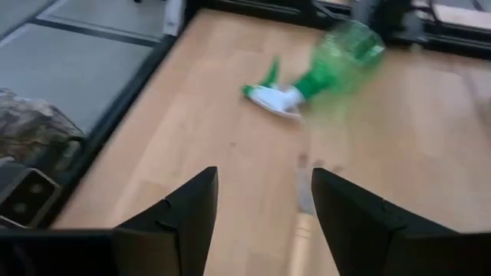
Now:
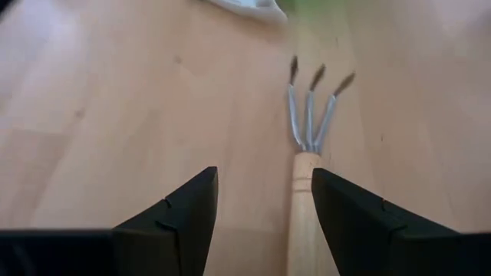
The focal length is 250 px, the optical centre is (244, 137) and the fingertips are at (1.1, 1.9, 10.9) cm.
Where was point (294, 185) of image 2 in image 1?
[296, 231]
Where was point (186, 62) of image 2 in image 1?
[238, 146]
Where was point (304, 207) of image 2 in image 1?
[301, 246]
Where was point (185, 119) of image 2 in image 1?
[234, 184]
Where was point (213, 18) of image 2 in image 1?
[258, 117]
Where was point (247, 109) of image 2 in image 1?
[271, 182]
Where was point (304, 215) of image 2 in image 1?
[300, 251]
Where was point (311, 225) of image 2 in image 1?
[303, 257]
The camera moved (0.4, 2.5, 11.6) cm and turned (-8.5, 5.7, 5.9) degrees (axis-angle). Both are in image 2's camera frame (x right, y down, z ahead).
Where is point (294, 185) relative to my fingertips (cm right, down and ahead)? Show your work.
Same point in image 1: (296, 231)
Lens distortion: small
Corrected for the turn = (296, 231) rotated by (8.5, -5.7, -5.9) degrees = (276, 185)
Disparity in x = 276 - 294 = -18 px
Pixels from centre = 276 - 244 = 32 px
Depth = (focal length · move right - pixels from centre · move ahead) / disparity = (250 · 0.4 - 32 · 11.6) / (-18) = (100 - 371.2) / (-18) = -271.2 / (-18) = 15.1 cm
Right of the camera = (x - centre x) · depth / focal length = (294 - 244) · 15.1 / 250 = 3.0 cm
Down from the camera = (y - centre y) · depth / focal length = (185 - 137) · 15.1 / 250 = 2.9 cm
From the fingertips = (right, down, depth) - fingertips = (3.0, 2.9, 15.1) - (1.1, 1.9, 10.9) = (1.9, 1.0, 4.2) cm
Between the fingers? no
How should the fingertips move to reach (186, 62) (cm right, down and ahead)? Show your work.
Same point in image 1: (238, 146)
Lens distortion: small
Corrected for the turn = (238, 146) rotated by (8.5, -5.7, -5.9) degrees = (212, 111)
Disparity in y = 111 - 62 = 49 px
Pixels from centre = 111 - 137 = -26 px
Depth = (focal length · move down - pixels from centre · move ahead) / disparity = (250 · 2.5 - (-26) · 11.6) / 49 = (625 - (-301.6)) / 49 = 926.6 / 49 = 18.9 cm
Right of the camera = (x - centre x) · depth / focal length = (186 - 244) · 18.9 / 250 = -4.4 cm
Down from the camera = (y - centre y) · depth / focal length = (62 - 137) · 18.9 / 250 = -5.7 cm
From the fingertips = (right, down, depth) - fingertips = (-4.4, -5.7, 18.9) - (1.1, 1.9, 10.9) = (-5.5, -7.6, 8.0) cm
Between the fingers? no
